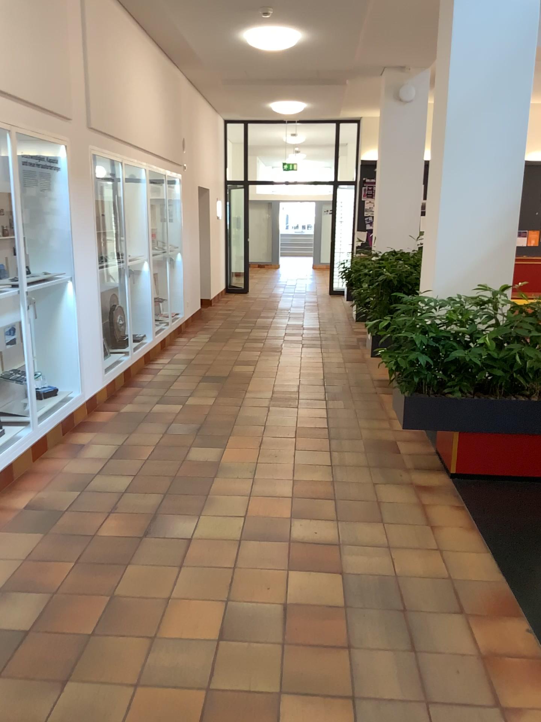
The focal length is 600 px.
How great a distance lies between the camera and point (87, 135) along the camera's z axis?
479 centimetres

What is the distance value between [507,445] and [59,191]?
3605 millimetres

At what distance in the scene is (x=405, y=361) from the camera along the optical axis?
12.5ft

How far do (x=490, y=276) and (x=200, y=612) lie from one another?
3228mm

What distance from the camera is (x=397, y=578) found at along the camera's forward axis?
2736mm

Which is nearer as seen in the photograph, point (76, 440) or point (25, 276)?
point (25, 276)

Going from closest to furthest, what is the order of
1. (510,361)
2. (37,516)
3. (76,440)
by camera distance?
(37,516)
(510,361)
(76,440)

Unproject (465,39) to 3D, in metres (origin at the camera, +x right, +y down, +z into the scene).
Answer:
(1.35, -2.17, 4.13)

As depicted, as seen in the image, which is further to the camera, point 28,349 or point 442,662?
point 28,349

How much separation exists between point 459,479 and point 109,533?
214 cm

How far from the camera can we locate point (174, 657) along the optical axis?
223 cm

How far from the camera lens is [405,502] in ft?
11.4

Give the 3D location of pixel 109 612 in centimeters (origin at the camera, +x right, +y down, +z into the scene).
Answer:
(-66, 108, 248)

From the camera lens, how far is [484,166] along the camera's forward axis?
14.2 feet

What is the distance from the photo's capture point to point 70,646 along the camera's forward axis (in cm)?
229

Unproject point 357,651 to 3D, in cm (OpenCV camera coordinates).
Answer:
(34, 114, 228)

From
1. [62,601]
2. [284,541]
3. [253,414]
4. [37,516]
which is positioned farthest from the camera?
[253,414]

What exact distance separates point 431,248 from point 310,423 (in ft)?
5.38

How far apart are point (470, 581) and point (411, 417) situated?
1221mm

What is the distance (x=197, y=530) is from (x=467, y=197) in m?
3.04

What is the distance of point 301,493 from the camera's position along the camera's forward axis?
357 cm

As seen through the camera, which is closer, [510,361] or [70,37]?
[510,361]

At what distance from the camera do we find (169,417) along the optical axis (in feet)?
16.0
